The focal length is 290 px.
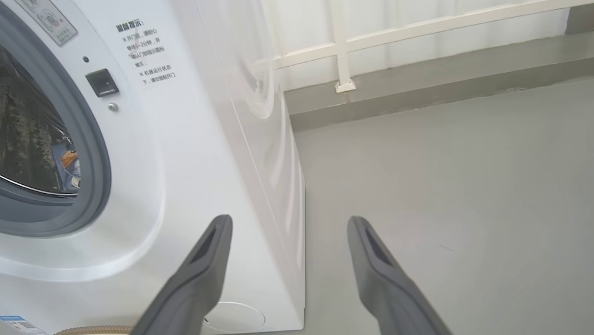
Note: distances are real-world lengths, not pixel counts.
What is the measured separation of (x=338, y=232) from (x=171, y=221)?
1.293 ft

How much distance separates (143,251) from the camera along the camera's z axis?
355mm

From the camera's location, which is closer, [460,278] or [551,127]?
[460,278]

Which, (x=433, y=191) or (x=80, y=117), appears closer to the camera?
(x=80, y=117)

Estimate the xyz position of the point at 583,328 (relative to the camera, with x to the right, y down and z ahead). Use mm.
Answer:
(392, 220, 384)

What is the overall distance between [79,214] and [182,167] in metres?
0.18

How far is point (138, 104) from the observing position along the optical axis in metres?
0.25

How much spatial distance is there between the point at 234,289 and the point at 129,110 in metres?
0.27

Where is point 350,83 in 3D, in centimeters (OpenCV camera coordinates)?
(18.3, -28.3, 100.2)

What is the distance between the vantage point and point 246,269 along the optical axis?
0.36 metres

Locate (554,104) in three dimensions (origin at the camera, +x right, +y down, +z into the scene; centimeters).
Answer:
(70.2, -17.1, 80.1)

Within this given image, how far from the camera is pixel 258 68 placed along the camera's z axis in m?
0.44

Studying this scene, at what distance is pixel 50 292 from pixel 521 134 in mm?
1036

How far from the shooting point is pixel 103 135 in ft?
0.93

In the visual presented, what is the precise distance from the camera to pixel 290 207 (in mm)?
503

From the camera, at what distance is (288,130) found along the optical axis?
23.92 inches

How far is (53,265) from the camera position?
0.40 m

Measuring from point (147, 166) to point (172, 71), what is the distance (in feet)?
0.40

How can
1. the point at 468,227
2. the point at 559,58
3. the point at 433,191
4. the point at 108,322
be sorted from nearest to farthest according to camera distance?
the point at 108,322
the point at 468,227
the point at 433,191
the point at 559,58

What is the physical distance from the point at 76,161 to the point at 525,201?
81.1 cm

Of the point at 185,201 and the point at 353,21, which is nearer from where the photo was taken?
the point at 185,201

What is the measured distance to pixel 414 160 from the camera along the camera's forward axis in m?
0.75

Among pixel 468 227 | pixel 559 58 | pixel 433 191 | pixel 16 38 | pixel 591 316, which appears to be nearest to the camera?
pixel 16 38
